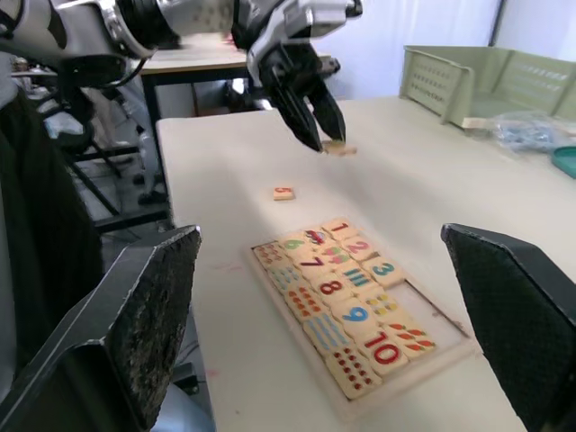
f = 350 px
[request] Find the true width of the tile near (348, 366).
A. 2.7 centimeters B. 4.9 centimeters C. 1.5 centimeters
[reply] A. 2.7 centimeters
